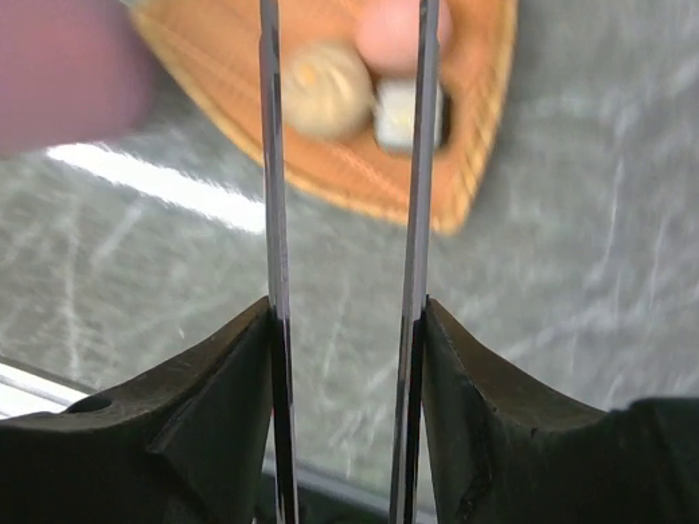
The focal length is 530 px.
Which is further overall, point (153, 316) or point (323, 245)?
point (153, 316)

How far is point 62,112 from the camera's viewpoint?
282 millimetres

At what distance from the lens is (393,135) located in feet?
1.02

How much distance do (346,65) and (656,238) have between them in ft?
0.77

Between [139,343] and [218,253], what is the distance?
10.1 cm

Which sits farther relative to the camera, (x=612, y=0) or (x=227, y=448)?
(x=612, y=0)

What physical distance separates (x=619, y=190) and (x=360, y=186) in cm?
17.1

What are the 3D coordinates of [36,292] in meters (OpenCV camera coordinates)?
(-0.241, 0.023, 0.414)

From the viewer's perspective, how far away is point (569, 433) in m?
0.04

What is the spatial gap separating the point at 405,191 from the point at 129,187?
0.20 m

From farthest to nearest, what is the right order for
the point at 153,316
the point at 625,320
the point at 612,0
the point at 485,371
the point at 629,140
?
the point at 153,316 > the point at 625,320 > the point at 629,140 > the point at 612,0 > the point at 485,371

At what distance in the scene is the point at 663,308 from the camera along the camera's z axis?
360 mm

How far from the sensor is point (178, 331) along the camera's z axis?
0.41m

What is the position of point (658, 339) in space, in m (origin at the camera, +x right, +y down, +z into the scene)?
(0.218, 0.055, 0.366)

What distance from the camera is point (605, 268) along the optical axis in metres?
0.36

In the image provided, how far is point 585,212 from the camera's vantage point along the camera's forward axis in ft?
1.14

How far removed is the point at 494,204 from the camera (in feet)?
1.16

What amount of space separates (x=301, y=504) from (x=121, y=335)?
196 millimetres

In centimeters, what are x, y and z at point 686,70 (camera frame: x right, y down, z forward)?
(21.0, -12.0, 31.6)

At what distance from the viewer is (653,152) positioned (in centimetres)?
33.2

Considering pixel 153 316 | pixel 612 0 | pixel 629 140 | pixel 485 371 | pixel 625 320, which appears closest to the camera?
pixel 485 371

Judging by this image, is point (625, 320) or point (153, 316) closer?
point (625, 320)
